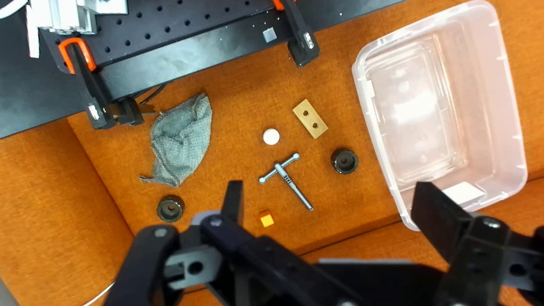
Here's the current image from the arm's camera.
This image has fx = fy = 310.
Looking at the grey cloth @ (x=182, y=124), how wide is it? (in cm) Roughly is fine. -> 13 cm
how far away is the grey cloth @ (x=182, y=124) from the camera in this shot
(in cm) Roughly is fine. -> 67 cm
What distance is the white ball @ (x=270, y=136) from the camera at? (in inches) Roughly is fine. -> 27 in
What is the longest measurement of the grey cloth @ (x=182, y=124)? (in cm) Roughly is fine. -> 20 cm
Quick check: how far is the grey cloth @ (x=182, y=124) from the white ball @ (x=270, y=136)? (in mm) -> 194 mm
